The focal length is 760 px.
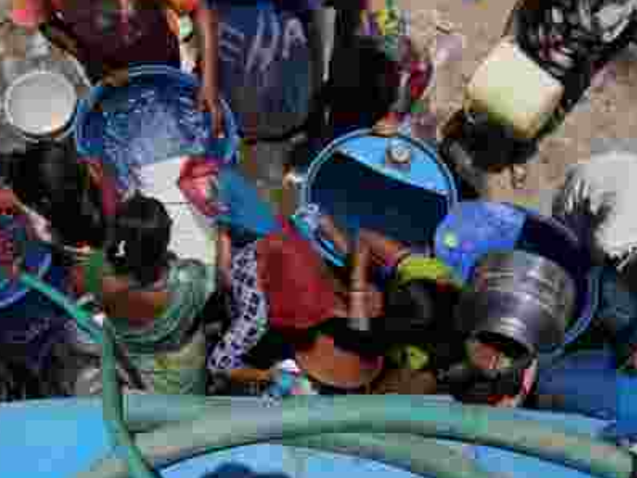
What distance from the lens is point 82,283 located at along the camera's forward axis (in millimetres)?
3952

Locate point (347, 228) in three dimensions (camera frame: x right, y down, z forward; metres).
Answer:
(0.21, -0.05, 5.47)

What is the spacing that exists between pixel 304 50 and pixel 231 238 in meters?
1.43

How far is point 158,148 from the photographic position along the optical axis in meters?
5.63

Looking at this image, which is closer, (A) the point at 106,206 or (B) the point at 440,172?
(A) the point at 106,206

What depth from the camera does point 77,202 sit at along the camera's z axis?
3.61m

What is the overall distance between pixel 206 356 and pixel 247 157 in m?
2.29

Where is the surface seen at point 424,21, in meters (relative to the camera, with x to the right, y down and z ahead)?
(0.92, -1.82, 6.83)

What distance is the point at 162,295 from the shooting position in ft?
11.9

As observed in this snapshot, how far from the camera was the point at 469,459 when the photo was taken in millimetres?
2989

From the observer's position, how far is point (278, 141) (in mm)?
6235

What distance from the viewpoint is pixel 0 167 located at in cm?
495

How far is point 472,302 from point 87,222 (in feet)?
6.38

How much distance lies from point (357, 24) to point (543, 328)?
2565 millimetres

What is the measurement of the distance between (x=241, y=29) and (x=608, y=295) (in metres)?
2.91

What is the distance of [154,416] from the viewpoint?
3.00m

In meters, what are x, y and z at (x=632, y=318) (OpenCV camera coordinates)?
(1.88, 0.49, 4.49)

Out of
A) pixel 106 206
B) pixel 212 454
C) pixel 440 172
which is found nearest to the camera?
pixel 212 454

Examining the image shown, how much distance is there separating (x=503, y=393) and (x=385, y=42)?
2.76 m

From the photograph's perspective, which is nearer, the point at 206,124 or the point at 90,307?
the point at 90,307

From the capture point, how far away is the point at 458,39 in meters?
6.73

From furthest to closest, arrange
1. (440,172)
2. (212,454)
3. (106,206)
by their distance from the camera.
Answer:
(440,172)
(106,206)
(212,454)

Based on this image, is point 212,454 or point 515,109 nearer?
point 212,454
